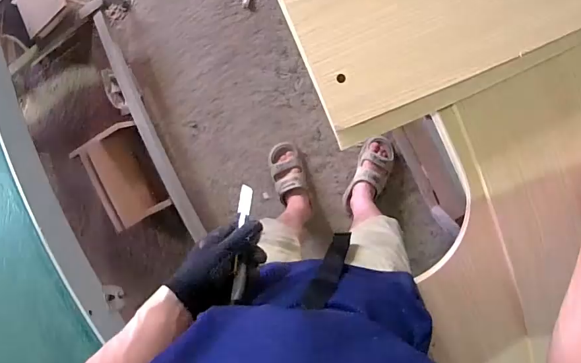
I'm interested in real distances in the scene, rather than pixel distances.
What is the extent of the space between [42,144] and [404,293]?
1.497 meters

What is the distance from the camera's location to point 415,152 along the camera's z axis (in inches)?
45.49

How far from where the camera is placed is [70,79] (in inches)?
55.55

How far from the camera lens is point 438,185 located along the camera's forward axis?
116.1cm

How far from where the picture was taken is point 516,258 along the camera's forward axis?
55.1cm

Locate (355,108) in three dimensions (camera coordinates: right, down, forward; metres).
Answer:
(0.082, -0.090, 0.497)

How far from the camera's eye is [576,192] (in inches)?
20.28

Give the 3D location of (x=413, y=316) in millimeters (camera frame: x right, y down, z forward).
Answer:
(169, 196, 535)

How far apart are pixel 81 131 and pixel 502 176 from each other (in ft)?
4.713

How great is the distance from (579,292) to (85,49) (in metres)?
1.642

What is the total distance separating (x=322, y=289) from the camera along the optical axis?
53.2cm

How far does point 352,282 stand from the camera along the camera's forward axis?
559 mm

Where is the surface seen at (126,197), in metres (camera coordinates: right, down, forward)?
(-0.537, 0.068, 1.268)

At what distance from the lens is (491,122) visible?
1.692ft

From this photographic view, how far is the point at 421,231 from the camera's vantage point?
139.6 centimetres
